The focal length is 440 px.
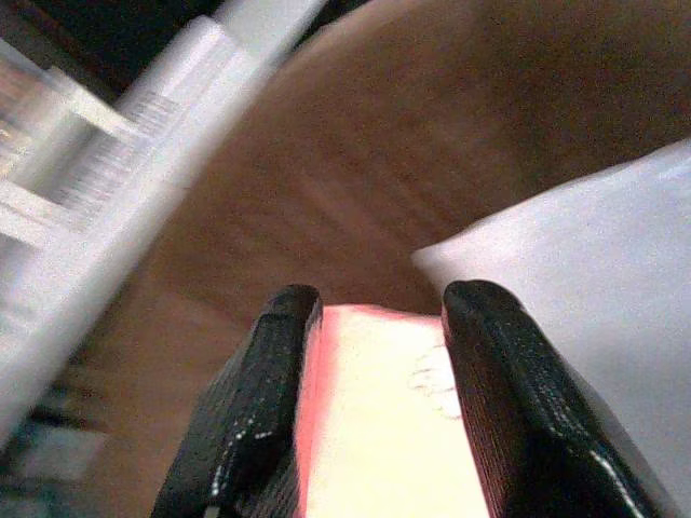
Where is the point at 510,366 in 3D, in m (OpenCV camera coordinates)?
(0.024, 0.016, 0.066)

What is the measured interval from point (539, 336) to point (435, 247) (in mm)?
457

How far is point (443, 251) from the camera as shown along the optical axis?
0.512m

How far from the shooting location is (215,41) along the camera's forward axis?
2.979 feet

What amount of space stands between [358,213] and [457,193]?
0.380ft

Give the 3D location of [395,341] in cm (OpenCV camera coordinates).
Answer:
(4.8, 8.4, 45.7)

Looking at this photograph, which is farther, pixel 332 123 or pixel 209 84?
pixel 209 84

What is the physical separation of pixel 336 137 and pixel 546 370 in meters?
0.481

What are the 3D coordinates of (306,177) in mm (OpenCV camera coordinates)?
(-51, -98, 528)

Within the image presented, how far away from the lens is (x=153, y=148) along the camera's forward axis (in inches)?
35.97

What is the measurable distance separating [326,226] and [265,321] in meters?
0.459

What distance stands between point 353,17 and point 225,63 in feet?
1.599

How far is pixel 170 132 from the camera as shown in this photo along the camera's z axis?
90.2cm

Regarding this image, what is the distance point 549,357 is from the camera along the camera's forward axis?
6.7 cm

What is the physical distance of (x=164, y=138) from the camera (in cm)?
90.8

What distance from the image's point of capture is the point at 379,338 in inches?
18.55

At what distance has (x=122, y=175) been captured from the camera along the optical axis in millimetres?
920

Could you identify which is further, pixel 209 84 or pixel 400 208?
pixel 209 84

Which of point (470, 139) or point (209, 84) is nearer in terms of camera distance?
point (470, 139)

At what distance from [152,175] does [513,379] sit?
0.838 meters

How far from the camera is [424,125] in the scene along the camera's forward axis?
49.1 cm
